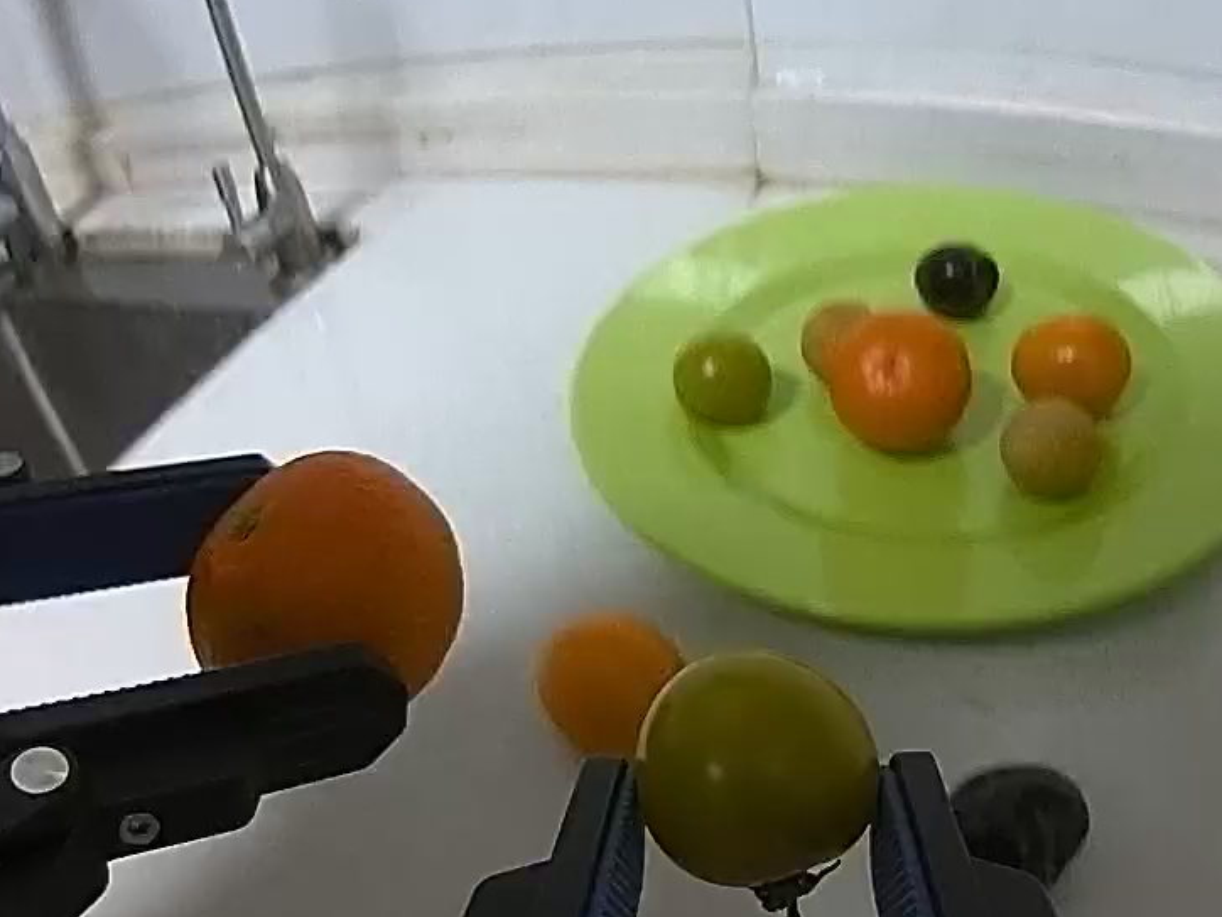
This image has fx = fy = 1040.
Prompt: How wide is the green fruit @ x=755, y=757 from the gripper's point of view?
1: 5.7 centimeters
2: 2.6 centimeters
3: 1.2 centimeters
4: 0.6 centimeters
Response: 2

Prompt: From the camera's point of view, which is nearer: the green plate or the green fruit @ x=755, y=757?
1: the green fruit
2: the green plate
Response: 1

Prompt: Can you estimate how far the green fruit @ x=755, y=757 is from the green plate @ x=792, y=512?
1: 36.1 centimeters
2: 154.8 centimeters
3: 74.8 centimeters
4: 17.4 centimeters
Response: 4

